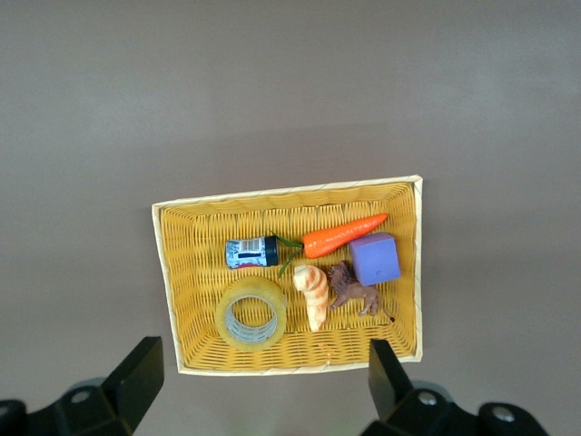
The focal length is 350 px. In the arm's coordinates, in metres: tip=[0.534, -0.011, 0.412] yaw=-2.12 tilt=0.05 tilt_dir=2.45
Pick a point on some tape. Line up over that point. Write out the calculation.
Tape: at (247, 338)
Spot straight below the gripper: (285, 216)
Error right in the picture: about -0.062 m
Error up in the picture: about -0.192 m
Picture right, in the arm's axes = (cos(yaw), sin(yaw)) = (cos(-2.12), sin(-2.12)) = (-0.522, -0.853)
Picture up, in the arm's axes = (-sin(yaw), cos(yaw)) = (0.853, -0.522)
Move = error right * picture right + error up * picture up = -0.062 * (-0.522, -0.853) + (-0.192) * (0.853, -0.522) = (-0.131, 0.153) m
New position = tip + move = (0.534, -0.011) + (-0.131, 0.153) = (0.403, 0.142) m
Length of the move = sqrt((-0.131)^2 + 0.153^2) = 0.201 m
Lined up to begin with (within 0.02 m)? 0.201 >= 0.02, so no
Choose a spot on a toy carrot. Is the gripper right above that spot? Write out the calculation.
Toy carrot: at (320, 242)
Spot straight below the gripper: (285, 216)
Error right in the picture: about 0.053 m
Error up in the picture: about -0.037 m
Picture right, in the arm's axes = (cos(yaw), sin(yaw)) = (cos(-2.12), sin(-2.12)) = (-0.522, -0.853)
Picture up, in the arm's axes = (-sin(yaw), cos(yaw)) = (0.853, -0.522)
Move = error right * picture right + error up * picture up = 0.053 * (-0.522, -0.853) + (-0.037) * (0.853, -0.522) = (-0.059, -0.026) m
New position = tip + move = (0.534, -0.011) + (-0.059, -0.026) = (0.475, -0.037) m
Length of the move = sqrt((-0.059)^2 + (-0.026)^2) = 0.064 m
Lined up (within 0.02 m)? 0.064 >= 0.02, so no
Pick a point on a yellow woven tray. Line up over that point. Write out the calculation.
Yellow woven tray: at (194, 227)
Spot straight below the gripper: (285, 216)
Error right in the picture: about -0.146 m
Error up in the picture: about -0.017 m
Picture right, in the arm's axes = (cos(yaw), sin(yaw)) = (cos(-2.12), sin(-2.12)) = (-0.522, -0.853)
Picture up, in the arm's axes = (-sin(yaw), cos(yaw)) = (0.853, -0.522)
Move = error right * picture right + error up * picture up = -0.146 * (-0.522, -0.853) + (-0.017) * (0.853, -0.522) = (0.062, 0.133) m
New position = tip + move = (0.534, -0.011) + (0.062, 0.133) = (0.596, 0.122) m
Length of the move = sqrt(0.062^2 + 0.133^2) = 0.147 m
Lined up to begin with (within 0.02 m)? 0.147 >= 0.02, so no
